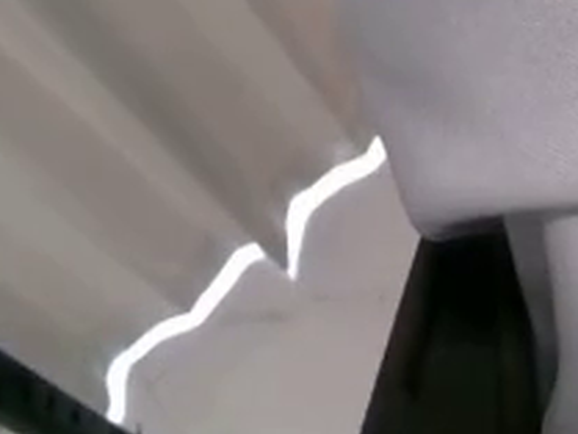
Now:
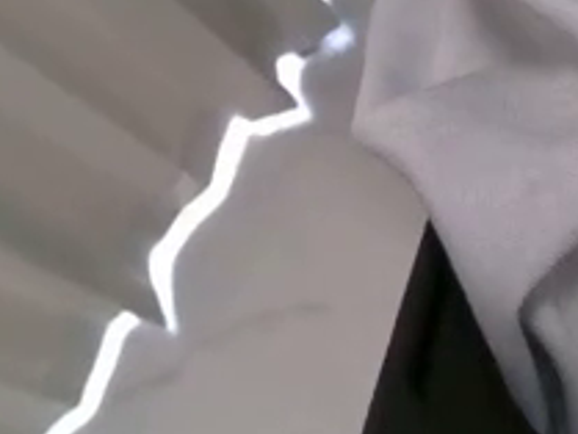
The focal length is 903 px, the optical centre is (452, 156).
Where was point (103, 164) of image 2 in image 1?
[281, 108]
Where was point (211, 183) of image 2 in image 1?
[366, 153]
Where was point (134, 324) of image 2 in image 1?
[258, 257]
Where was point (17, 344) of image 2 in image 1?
[158, 243]
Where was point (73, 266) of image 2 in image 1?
[226, 190]
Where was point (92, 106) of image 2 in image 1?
[289, 54]
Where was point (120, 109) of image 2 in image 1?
[311, 63]
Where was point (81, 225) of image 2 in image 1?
[245, 156]
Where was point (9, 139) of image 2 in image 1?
[212, 63]
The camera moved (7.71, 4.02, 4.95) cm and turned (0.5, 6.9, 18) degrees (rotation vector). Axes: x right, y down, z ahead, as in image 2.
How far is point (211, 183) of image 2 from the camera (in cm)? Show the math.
Match in image 1: (366, 153)
Lens distortion: small
With the camera's turn undone = (366, 153) rotated by (-0.5, -6.9, -18) degrees = (261, 205)
Disparity in x = 261 − 211 = 50 px
Pixels from centre = 261 − 452 = -191 px
Depth = (focal length × move right − pixels from centre × move ahead) / disparity = (903 × 7.71 − (-191) × 4.95) / 50 = (6962.13 − (-945.45)) / 50 = 7907.58 / 50 = 158.2 cm
